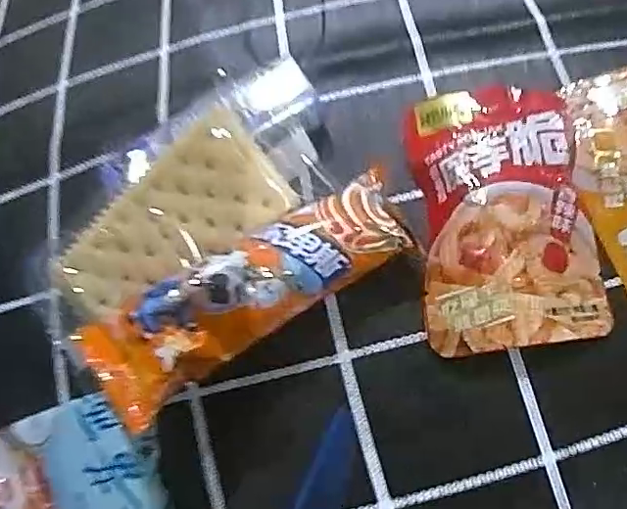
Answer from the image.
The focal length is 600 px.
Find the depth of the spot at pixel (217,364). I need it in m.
0.179 metres
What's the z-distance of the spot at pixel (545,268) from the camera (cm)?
18.0 centimetres
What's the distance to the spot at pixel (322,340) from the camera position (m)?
0.188 metres
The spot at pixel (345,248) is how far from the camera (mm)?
181 millimetres
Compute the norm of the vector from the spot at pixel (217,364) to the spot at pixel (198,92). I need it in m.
0.106 metres
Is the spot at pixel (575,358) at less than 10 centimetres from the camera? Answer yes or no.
No
